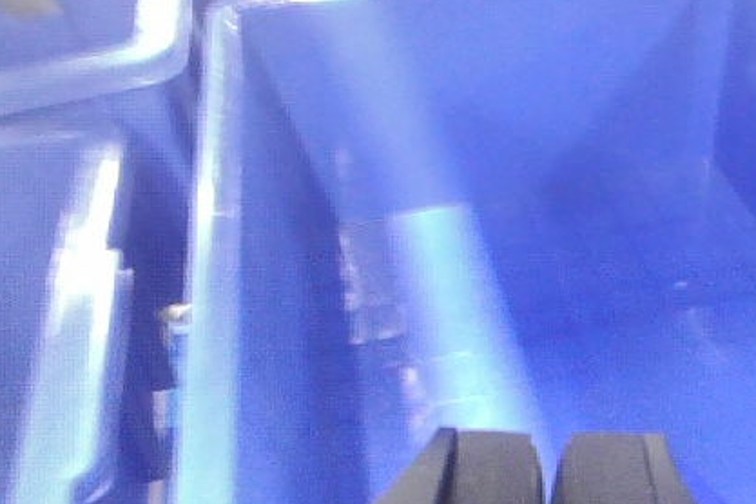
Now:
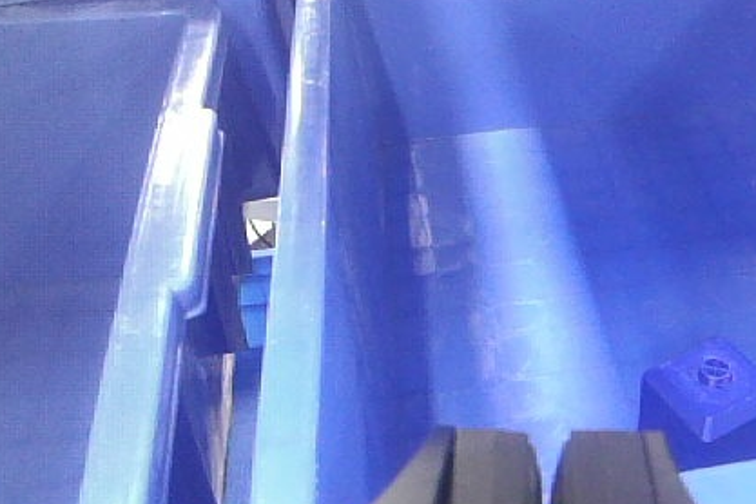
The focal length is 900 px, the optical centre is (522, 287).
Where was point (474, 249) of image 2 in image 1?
[409, 342]
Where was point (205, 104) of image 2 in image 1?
[109, 239]
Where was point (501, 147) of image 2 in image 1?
[433, 229]
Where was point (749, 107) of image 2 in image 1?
[680, 171]
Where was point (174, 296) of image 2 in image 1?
[76, 484]
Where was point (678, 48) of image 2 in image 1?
[605, 118]
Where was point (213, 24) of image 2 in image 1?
[116, 144]
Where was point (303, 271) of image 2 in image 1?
[210, 440]
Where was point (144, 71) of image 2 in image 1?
[47, 195]
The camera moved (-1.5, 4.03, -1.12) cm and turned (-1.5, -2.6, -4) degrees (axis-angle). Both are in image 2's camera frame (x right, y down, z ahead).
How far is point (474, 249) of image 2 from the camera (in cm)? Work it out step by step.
Same point in image 1: (409, 342)
Lens distortion: small
Corrected for the turn = (409, 342) rotated by (1.5, 2.6, 4) degrees = (448, 312)
Shift in y = 312 - 249 = 63 px
Pixels from centre = 312 - 287 = 25 px
Depth = (focal length * move down - pixels from centre * move ahead) / shift = (900 * 4.03 - 25 * (-1.12)) / 63 = (3627 - (-28)) / 63 = 3655 / 63 = 58.0 cm
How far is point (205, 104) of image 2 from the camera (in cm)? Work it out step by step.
Same point in image 1: (109, 239)
Lens distortion: small
Corrected for the turn = (109, 239) rotated by (1.5, 2.6, 4) degrees = (162, 190)
Shift in y = 190 - 104 = 86 px
Pixels from centre = 190 - 287 = -97 px
Depth = (focal length * move down - pixels from centre * move ahead) / shift = (900 * 4.03 - (-97) * (-1.12)) / 86 = (3627 - 108.64) / 86 = 3518.36 / 86 = 40.9 cm
